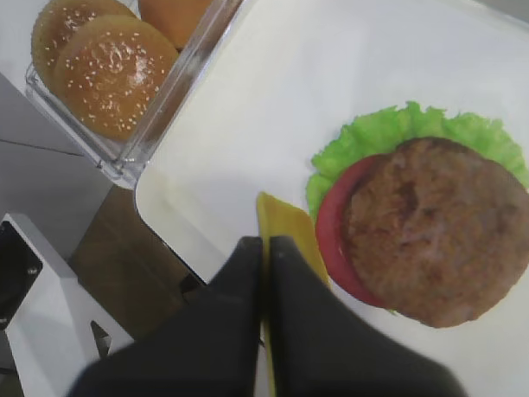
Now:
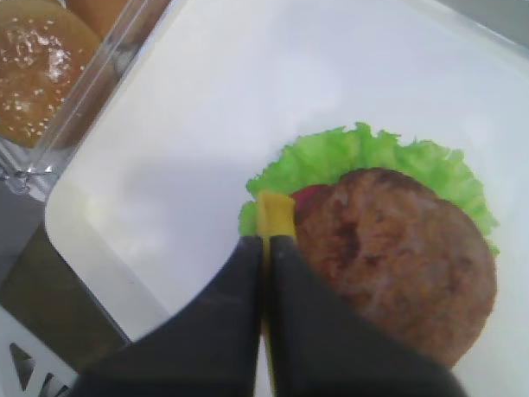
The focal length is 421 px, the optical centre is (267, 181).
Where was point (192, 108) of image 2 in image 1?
[256, 100]
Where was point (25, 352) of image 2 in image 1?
[101, 332]
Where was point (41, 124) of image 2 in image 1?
[130, 119]
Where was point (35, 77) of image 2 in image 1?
[125, 81]
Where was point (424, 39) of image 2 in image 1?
[462, 27]
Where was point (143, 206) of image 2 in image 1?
[217, 187]
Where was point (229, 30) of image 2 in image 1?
[287, 31]
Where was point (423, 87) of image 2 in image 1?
[464, 69]
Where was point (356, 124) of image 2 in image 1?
[407, 102]
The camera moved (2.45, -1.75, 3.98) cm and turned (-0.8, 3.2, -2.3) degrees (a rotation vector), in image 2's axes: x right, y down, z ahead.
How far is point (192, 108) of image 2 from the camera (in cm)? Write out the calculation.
Match in image 1: (256, 100)
Lens distortion: small
Corrected for the turn = (256, 100) rotated by (0.8, -3.2, 2.3) degrees = (236, 93)
Shift in x = 236 - 192 = 44 px
Pixels from centre = 236 - 267 = -31 px
Depth = (focal length * move right - pixels from centre * move ahead) / shift = (421 * 2.45 - (-31) * 3.98) / 44 = (1031.45 - (-123.38)) / 44 = 1154.83 / 44 = 26.2 cm
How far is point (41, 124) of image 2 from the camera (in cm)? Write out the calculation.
Match in image 1: (130, 119)
Lens distortion: small
Corrected for the turn = (130, 119) rotated by (0.8, -3.2, 2.3) degrees = (106, 106)
Shift in x = 106 - 41 = 65 px
Pixels from centre = 106 - 267 = -161 px
Depth = (focal length * move right - pixels from centre * move ahead) / shift = (421 * 2.45 - (-161) * 3.98) / 65 = (1031.45 - (-640.78)) / 65 = 1672.23 / 65 = 25.7 cm
